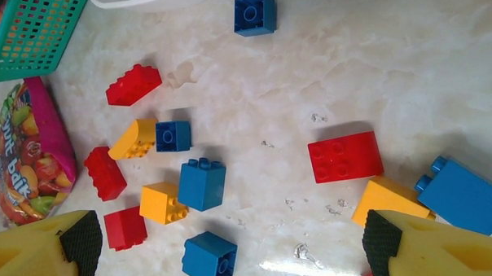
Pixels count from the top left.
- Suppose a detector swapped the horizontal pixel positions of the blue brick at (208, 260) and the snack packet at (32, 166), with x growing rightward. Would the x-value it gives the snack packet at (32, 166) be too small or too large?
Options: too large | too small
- too large
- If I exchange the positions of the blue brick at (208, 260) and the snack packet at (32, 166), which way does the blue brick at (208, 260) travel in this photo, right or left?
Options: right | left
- left
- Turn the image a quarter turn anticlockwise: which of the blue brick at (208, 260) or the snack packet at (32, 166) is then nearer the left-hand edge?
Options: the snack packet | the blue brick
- the snack packet
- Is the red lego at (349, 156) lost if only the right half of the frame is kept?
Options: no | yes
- no
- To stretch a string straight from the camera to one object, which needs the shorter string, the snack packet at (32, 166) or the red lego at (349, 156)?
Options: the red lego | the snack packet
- the red lego
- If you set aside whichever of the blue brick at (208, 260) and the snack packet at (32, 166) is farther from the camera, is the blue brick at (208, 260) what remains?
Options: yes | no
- yes
